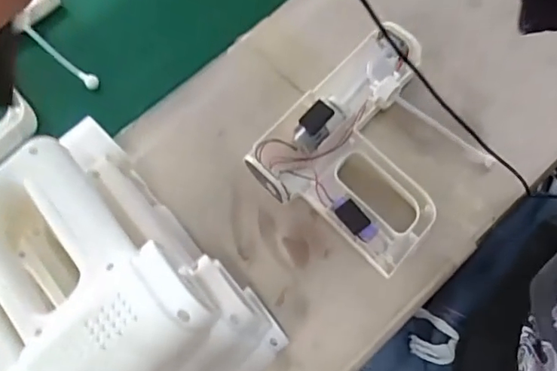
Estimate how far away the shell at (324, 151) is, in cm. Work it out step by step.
Opposite edges: (399, 56), (265, 189)
True size ≈ 18.7 cm
Size in pixels = √((399 − 265)² + (189 − 56)²) = 189 px
Focal length ≈ 520 px
Distance from the camera = focal length × true size / size in pixels = 520 × 18.7 / 189 = 51.4 cm
